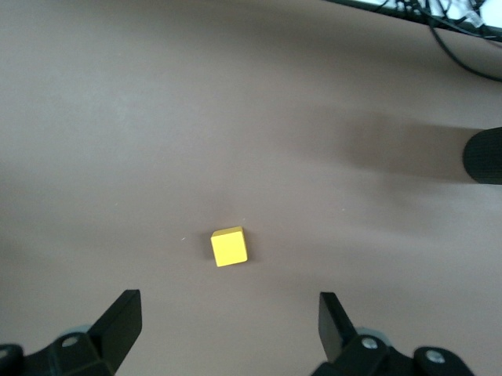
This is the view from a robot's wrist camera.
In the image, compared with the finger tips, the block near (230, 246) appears higher.
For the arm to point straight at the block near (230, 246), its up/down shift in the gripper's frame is 0.067 m down.
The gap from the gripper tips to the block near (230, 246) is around 0.319 m.
